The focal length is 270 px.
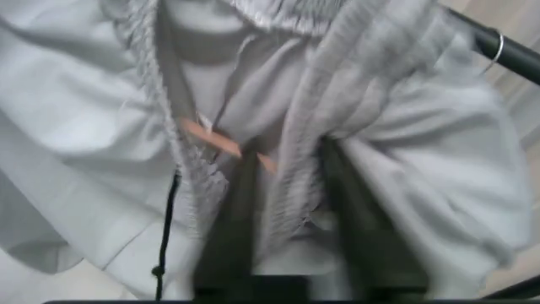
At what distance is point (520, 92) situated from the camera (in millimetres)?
825

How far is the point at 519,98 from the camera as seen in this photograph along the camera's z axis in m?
0.83
